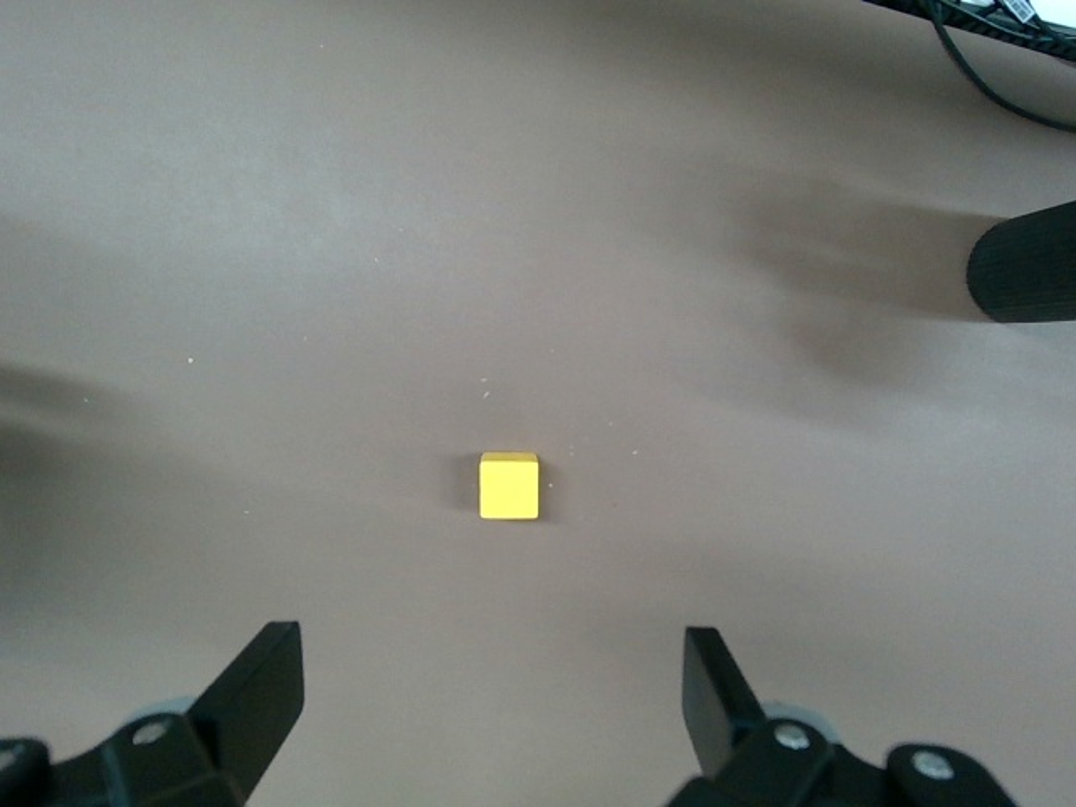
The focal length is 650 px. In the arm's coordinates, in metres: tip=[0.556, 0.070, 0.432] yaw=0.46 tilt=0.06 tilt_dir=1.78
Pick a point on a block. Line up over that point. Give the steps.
Block: pixel (506, 471)
Going straight down, the gripper lands at: (519, 442)
Gap right in the image ≈ -0.011 m
Gap up in the image ≈ -0.019 m
Image right, in the arm's axes = (cos(yaw), sin(yaw)) = (cos(0.46), sin(0.46)) = (0.896, 0.444)
Image up, in the arm's axes = (-sin(yaw), cos(yaw)) = (-0.444, 0.896)
Move = gap right * image right + gap up * image up = -0.011 * (0.896, 0.444) + (-0.019) * (-0.444, 0.896) = (-0.001, -0.022) m
Goal = tip + move = (0.556, 0.070) + (-0.001, -0.022) = (0.555, 0.048) m
Distance to move = sqrt((-0.001)^2 + (-0.022)^2) = 0.022 m
Lined up to begin with (within 0.02 m)? 0.022 >= 0.02, so no
